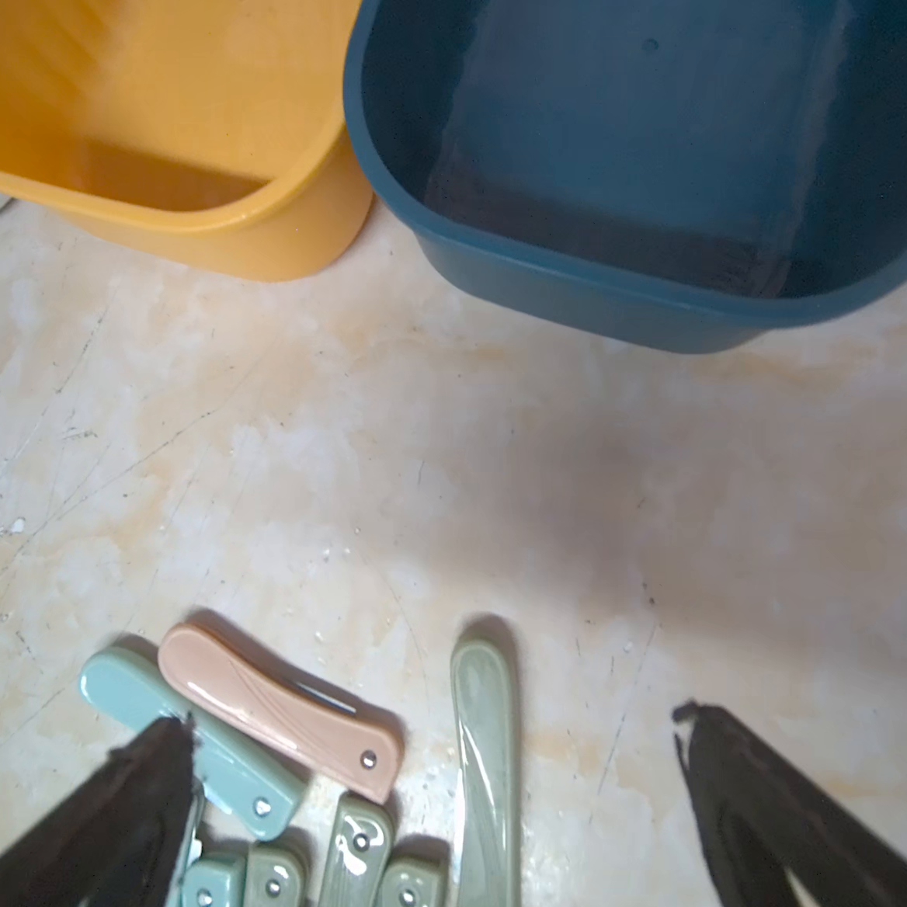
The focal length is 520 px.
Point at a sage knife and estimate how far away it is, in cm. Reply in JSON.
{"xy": [481, 768], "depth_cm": 18.7}
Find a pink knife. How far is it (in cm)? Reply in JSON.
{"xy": [279, 710], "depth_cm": 19.3}
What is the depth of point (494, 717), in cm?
18.7
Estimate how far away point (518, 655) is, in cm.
19.2
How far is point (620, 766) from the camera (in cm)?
18.2
